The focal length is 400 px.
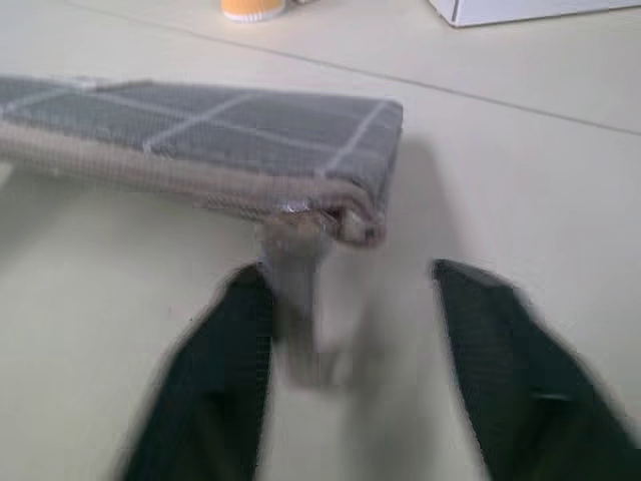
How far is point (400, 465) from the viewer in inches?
3.97

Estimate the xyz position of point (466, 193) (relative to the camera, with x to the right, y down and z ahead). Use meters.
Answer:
(0.065, -0.020, 0.170)

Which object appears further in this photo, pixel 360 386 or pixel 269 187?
pixel 360 386

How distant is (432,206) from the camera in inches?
6.53

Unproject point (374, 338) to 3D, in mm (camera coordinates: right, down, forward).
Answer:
(18, 31, 124)

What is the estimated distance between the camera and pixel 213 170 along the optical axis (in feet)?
0.253

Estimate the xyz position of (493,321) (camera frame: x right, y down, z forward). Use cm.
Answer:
(3.1, 1.4, 6.9)

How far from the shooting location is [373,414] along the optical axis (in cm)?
11.0

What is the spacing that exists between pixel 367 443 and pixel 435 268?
5.0cm

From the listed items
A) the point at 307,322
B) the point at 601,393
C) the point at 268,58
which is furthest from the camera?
the point at 268,58

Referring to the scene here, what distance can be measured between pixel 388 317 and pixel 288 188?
0.071m

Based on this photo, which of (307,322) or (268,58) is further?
(268,58)

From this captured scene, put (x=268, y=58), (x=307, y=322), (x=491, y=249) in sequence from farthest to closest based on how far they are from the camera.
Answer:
(x=268, y=58) → (x=491, y=249) → (x=307, y=322)

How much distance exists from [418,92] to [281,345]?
19.4cm

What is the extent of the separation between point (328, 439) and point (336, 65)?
24.0 cm

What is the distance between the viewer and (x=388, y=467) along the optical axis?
0.330 feet

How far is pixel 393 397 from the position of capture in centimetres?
11.3

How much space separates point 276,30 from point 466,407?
1.055 ft

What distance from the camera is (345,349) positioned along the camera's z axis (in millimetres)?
123

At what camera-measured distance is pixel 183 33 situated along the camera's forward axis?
0.333 meters

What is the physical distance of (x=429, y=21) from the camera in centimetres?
30.1

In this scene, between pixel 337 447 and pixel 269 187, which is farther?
pixel 337 447

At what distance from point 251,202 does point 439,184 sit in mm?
125
